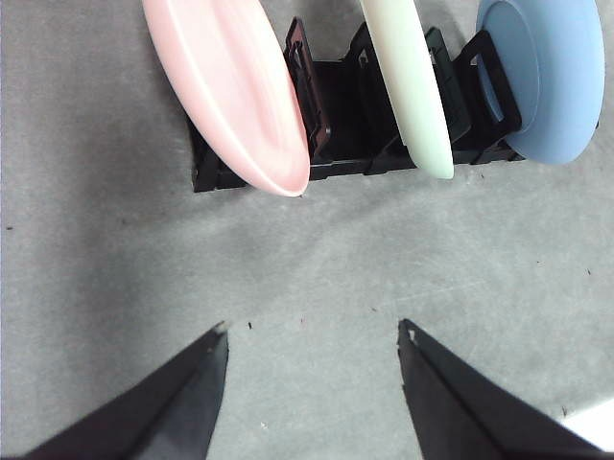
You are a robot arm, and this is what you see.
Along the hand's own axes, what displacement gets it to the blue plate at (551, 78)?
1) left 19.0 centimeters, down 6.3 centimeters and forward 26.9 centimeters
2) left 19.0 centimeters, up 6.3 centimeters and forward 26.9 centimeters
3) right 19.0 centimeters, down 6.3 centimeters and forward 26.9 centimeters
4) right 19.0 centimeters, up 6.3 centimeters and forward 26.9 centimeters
4
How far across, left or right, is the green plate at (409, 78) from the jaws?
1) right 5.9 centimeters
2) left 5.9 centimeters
1
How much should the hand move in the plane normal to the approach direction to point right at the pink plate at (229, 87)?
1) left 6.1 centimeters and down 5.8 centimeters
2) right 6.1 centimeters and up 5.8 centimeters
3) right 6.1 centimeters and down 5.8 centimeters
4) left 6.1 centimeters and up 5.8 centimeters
4
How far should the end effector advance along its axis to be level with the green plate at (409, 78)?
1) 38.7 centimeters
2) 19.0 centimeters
2
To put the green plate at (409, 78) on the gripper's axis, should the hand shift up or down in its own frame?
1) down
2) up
2
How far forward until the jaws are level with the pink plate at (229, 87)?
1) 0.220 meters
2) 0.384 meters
1
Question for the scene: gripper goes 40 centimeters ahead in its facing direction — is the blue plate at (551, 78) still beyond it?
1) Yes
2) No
2
